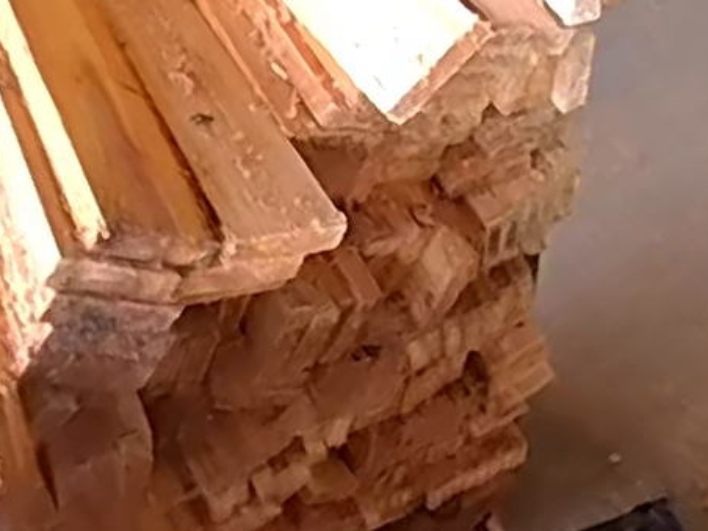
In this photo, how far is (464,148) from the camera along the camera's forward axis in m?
0.73

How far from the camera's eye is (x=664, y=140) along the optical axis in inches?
91.72

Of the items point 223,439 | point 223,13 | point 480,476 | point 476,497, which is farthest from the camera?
point 476,497

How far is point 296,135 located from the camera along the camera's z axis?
0.59 metres

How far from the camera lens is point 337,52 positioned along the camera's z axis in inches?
22.02

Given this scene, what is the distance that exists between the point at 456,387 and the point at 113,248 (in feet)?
2.21

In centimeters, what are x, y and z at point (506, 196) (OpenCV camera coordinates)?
(11.8, -5.4, 75.1)

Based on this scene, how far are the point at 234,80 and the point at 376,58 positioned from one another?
0.11 metres

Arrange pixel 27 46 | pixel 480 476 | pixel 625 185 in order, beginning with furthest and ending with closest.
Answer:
1. pixel 625 185
2. pixel 480 476
3. pixel 27 46

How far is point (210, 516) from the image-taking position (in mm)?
1009

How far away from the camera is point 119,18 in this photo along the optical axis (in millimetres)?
610

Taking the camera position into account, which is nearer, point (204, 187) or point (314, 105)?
point (204, 187)

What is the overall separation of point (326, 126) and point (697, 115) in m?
1.97

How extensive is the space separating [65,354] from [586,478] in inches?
68.20

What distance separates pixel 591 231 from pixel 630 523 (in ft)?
3.53

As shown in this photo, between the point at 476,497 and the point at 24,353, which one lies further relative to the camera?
the point at 476,497

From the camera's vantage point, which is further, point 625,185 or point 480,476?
point 625,185

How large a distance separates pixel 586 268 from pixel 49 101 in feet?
6.06

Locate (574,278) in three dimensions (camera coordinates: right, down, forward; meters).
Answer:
(0.497, 0.027, 2.202)

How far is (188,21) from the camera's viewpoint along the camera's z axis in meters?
0.64

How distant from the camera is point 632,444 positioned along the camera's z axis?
2075mm

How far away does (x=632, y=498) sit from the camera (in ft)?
6.68

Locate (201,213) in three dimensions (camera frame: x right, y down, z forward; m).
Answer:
(-0.078, -0.027, 0.500)
